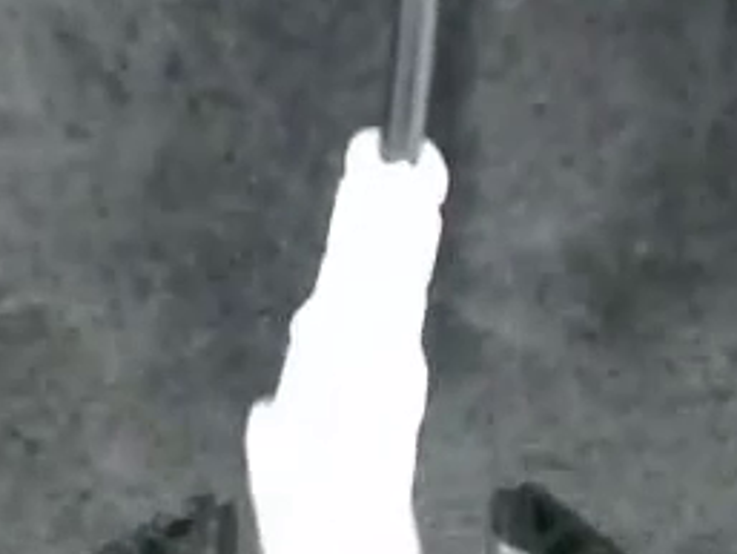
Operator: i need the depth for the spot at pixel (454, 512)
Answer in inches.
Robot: 5.6in
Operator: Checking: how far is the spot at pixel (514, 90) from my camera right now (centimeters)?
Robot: 10.6cm
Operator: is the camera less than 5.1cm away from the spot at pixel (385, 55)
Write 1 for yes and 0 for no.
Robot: 0
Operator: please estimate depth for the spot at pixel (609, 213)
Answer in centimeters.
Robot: 11.6cm
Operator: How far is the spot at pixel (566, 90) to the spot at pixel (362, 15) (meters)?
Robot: 0.019m
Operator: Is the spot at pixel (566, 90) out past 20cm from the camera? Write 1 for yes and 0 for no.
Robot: 0
